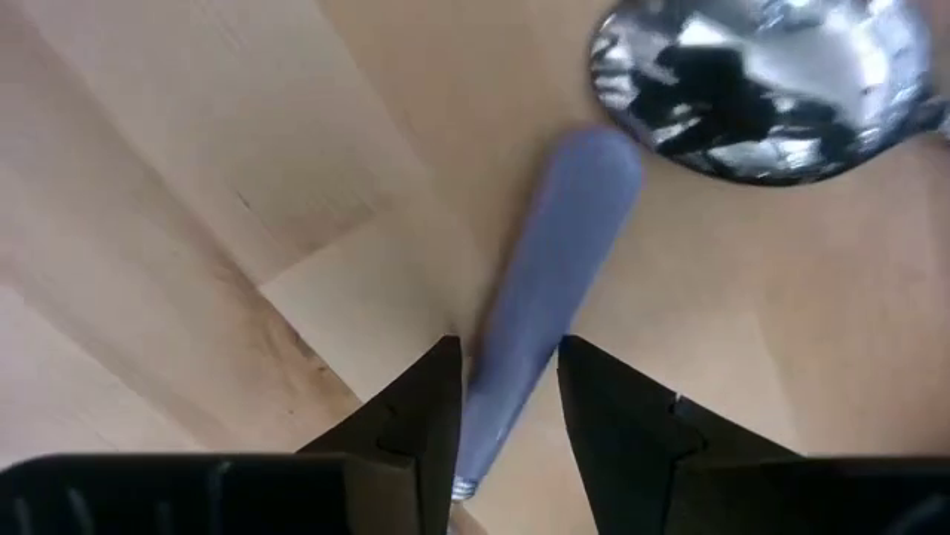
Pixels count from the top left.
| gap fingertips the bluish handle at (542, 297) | 1.7 cm |
